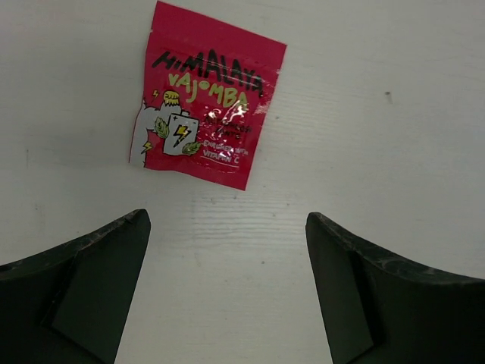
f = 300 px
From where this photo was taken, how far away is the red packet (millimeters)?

~198 mm.

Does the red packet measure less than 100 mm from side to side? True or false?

True.

